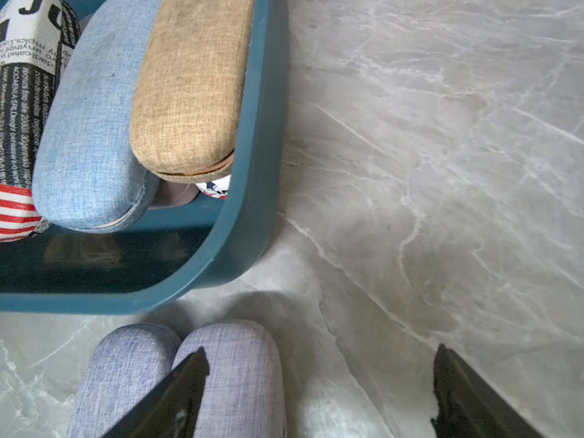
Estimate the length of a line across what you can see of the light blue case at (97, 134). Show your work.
Real span: about 14.0 cm
Edges: (94, 232), (101, 6)
Span in pixels = sqrt((101 - 94)^2 + (232 - 6)^2) = 226 px
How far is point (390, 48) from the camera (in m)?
0.19
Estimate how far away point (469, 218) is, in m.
0.15
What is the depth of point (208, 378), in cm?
12.8
